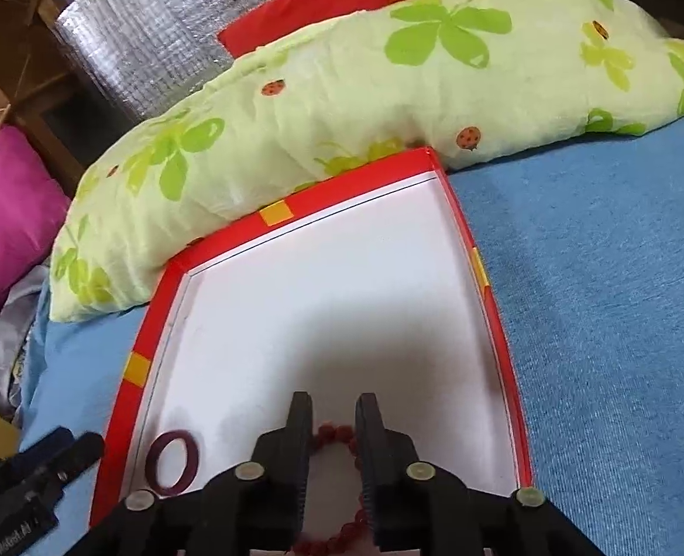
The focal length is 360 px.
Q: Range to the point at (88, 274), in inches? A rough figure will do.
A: Approx. 12 inches.
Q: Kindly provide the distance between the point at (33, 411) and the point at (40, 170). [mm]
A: Approx. 523 millimetres.
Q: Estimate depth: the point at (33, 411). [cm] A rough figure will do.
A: Approx. 38 centimetres.
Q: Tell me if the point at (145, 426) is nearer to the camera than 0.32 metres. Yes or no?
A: Yes.
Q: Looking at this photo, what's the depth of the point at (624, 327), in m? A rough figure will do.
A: Approx. 0.14 metres.
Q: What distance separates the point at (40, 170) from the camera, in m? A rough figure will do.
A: Approx. 0.56 metres.
